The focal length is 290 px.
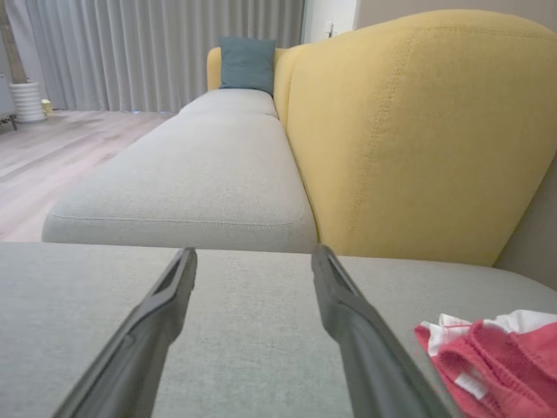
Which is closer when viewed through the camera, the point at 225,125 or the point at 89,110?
the point at 225,125

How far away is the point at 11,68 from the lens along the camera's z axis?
2551mm

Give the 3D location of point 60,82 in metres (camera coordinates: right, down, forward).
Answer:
(-2.603, -1.522, 3.232)

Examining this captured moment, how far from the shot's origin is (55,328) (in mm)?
231

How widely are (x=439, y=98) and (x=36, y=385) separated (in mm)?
526

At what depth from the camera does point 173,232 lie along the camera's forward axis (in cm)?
51.6

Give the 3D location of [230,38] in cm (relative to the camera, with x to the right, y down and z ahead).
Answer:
(-41.3, -145.4, 251.3)

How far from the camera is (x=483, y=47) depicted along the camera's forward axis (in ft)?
1.276

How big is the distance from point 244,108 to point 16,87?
2.491m

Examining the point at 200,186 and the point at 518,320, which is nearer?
the point at 518,320

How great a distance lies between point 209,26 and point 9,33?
193.2 cm

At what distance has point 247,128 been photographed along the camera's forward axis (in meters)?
1.096

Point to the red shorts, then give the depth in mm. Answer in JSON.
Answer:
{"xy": [534, 359], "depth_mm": 197}

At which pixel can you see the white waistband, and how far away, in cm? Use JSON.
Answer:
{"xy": [517, 320], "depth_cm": 25.6}

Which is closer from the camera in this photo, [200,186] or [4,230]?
[200,186]

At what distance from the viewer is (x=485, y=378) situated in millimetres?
190

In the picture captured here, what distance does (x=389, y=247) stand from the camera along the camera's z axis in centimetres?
50.0

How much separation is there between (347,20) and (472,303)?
5.731 ft

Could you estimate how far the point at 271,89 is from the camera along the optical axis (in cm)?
252.2
